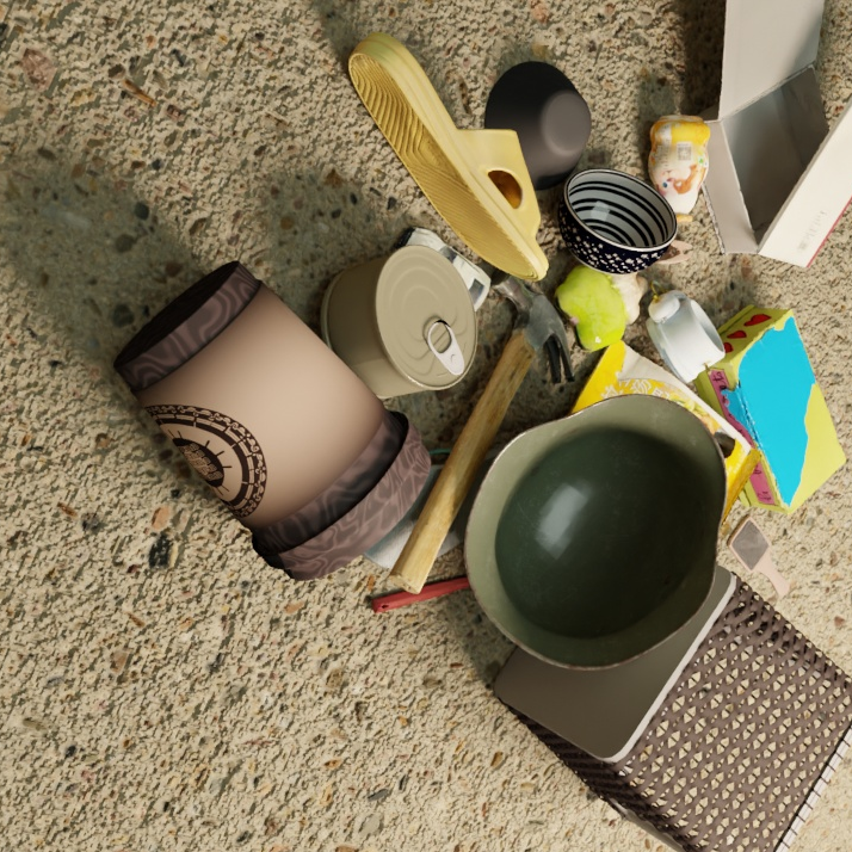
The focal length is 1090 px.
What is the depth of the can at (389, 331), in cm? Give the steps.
Edges: (320, 322), (478, 322)
Real size across the view ≈ 14.0 cm
Size in pixels = 478 − 320 = 158 px
Depth = focal length × real size / size in pixels = 1090 × 14.0 / 158 = 96.6 cm
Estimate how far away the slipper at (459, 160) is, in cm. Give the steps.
Edges: (369, 35), (544, 278)
Real size across the view ≈ 27.2 cm
Size in pixels = √((544 − 369)² + (278 − 35)²) = 299 px
Depth = focal length × real size / size in pixels = 1090 × 27.2 / 299 = 99.2 cm
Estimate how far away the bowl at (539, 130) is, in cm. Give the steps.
Edges: (500, 76), (575, 167)
Real size across the view ≈ 11.6 cm
Size in pixels = √((575 − 500)² + (167 − 76)²) = 118 px
Depth = focal length × real size / size in pixels = 1090 × 11.6 / 118 = 107.2 cm
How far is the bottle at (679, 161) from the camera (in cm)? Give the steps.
Edges: (686, 115), (679, 221)
Real size across the view ≈ 11.3 cm
Size in pixels = √((686 − 679)² + (221 − 115)²) = 106 px
Depth = focal length × real size / size in pixels = 1090 × 11.3 / 106 = 116.2 cm
